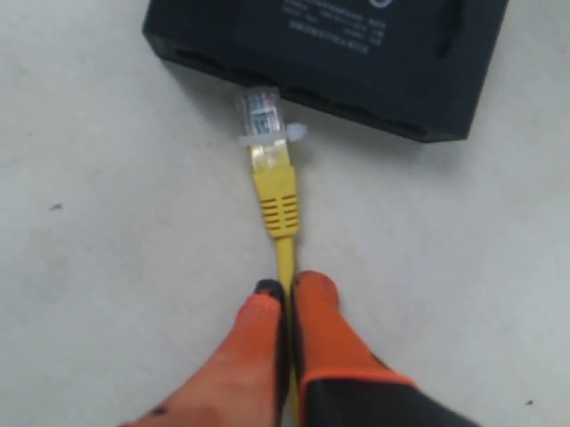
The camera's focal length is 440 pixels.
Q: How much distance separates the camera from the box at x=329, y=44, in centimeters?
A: Its depth is about 10.7 centimeters.
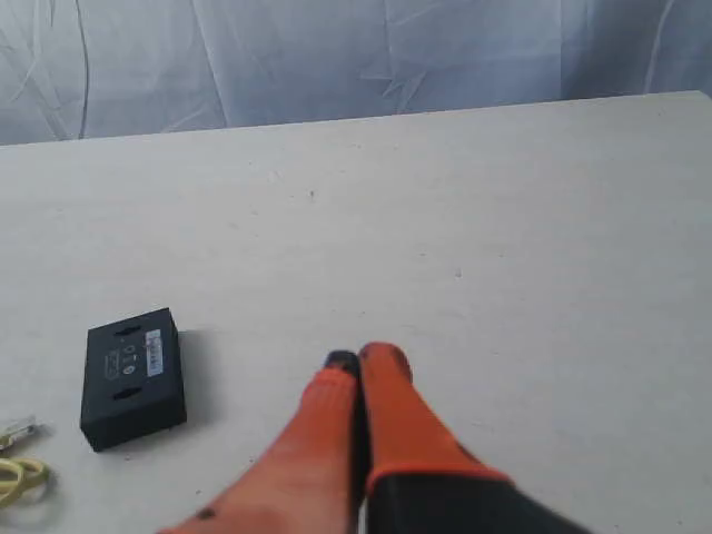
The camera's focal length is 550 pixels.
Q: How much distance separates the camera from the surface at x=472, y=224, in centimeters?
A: Its depth is about 46.1 centimeters.
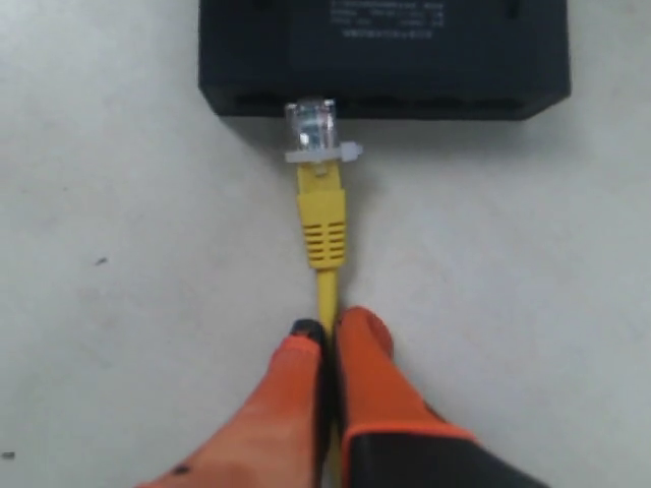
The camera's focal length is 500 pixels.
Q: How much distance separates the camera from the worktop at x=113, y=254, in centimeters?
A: Its depth is about 12.6 centimeters.
